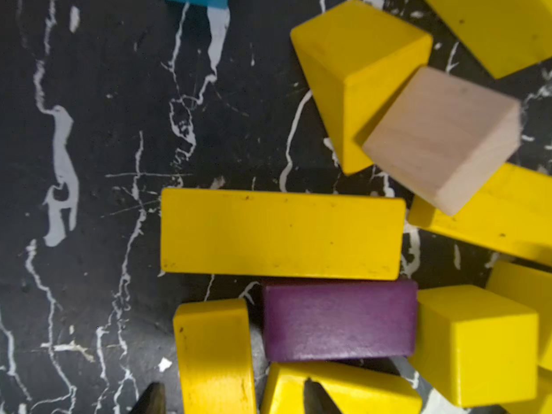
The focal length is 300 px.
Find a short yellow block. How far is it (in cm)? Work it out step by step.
Position in the image: (216, 375)
Edges: (181, 384), (253, 376)
Apparent size = sqrt((253 - 181)^2 + (384 - 376)^2) = 72 px
True size ≈ 2.8 cm
Depth = focal length * true size / apparent size = 300 * 2.8 / 72 = 11.7 cm
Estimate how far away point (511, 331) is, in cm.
9.9
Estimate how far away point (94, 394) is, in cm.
13.1
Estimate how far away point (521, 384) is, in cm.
10.2
